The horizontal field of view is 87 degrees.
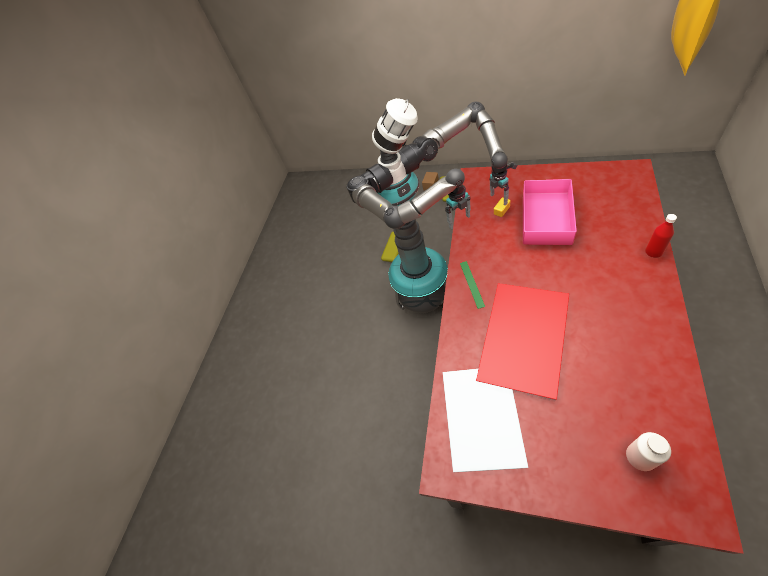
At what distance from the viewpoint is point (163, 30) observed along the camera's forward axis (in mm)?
2454

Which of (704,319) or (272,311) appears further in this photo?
(272,311)

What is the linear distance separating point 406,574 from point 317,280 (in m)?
1.92

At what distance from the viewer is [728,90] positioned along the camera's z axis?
256.4cm

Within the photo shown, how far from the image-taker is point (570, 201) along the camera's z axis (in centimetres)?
194.4

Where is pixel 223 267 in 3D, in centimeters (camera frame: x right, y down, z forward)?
(-121.6, -15.5, 305.6)

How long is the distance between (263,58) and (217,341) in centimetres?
210.8

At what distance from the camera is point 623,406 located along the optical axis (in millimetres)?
1440

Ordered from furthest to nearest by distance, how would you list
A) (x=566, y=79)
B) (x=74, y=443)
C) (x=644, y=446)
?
(x=566, y=79), (x=74, y=443), (x=644, y=446)

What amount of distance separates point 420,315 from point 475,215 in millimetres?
852

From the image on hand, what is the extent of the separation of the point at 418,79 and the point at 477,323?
2.01 m

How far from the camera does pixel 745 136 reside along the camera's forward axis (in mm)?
2533

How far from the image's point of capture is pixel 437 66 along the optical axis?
2782 mm

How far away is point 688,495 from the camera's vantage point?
1.26 metres

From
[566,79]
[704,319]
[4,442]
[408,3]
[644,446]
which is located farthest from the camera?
[566,79]

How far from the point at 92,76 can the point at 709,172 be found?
3841 mm

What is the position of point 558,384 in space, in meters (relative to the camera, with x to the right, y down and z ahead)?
(0.659, 0.364, 1.522)

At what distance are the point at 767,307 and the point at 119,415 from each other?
3658 millimetres

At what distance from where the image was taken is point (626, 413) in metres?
1.43

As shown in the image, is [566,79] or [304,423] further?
[566,79]

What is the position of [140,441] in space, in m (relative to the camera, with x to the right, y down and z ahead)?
(-1.452, 0.915, 2.404)

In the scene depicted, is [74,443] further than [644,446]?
Yes

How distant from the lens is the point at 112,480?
2.24 metres
